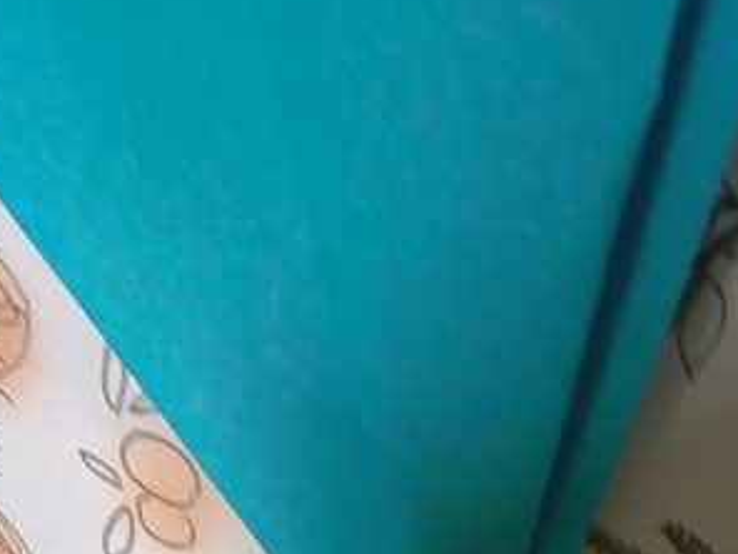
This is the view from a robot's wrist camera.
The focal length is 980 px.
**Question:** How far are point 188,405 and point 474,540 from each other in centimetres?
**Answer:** 2.7

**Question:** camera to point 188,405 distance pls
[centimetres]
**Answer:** 8.4

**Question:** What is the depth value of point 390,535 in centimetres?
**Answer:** 7.9

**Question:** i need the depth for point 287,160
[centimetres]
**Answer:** 7.1

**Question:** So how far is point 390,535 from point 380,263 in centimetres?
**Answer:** 2.4

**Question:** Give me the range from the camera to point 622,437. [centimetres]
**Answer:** 6.9

